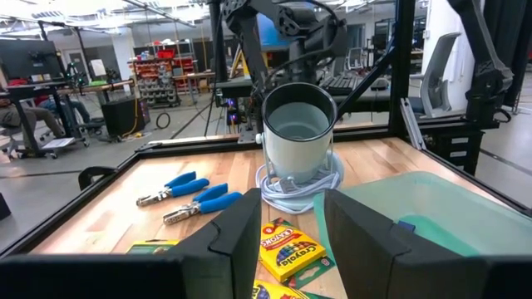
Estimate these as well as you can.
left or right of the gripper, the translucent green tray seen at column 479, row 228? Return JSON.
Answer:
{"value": "right"}
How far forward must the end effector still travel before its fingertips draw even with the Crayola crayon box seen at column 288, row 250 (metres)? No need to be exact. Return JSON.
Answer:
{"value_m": 0.18}
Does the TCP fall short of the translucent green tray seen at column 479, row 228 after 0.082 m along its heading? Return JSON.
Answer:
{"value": true}
